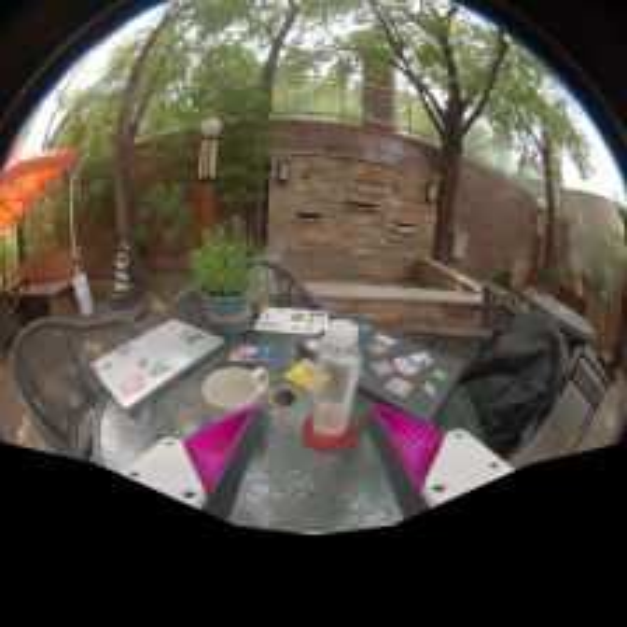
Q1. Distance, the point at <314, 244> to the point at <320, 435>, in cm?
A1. Around 289.2 centimetres, point to point.

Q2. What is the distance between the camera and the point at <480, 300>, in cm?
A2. Its depth is about 194.2 centimetres.

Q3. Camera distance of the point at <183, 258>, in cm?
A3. That's 266.8 centimetres.

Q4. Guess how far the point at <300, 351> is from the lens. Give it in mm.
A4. Its depth is about 600 millimetres.

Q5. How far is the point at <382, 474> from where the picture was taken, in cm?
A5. I'd say 29.6 centimetres.

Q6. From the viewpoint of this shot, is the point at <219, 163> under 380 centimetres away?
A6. yes

